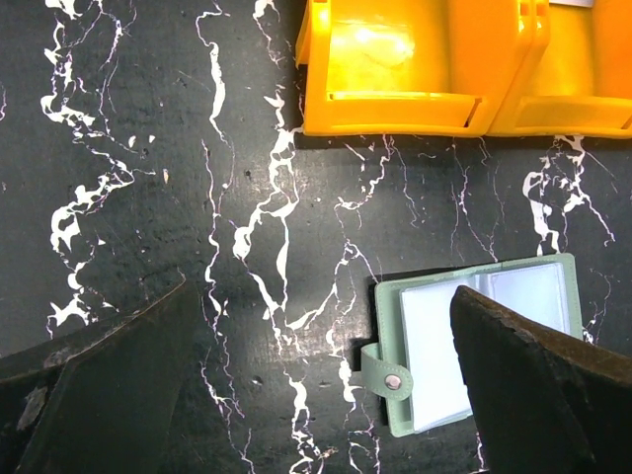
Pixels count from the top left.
Question: At what distance from the camera does pixel <507, 31> appear, in millimeters?
Answer: 232

Question: At what distance from the camera does pixel <434, 227> appear, in millimeters?
Answer: 300

Question: At what distance from the camera does pixel <179, 361> appear, in millimeters?
Answer: 134

Question: At what distance from the camera does pixel <72, 54> appear, in millimeters?
Answer: 262

Question: At what distance from the camera does pixel <383, 422> appear, in millimeters?
Answer: 292

Question: At what distance from the camera does pixel <442, 385> appear, in millimeters?
Answer: 278

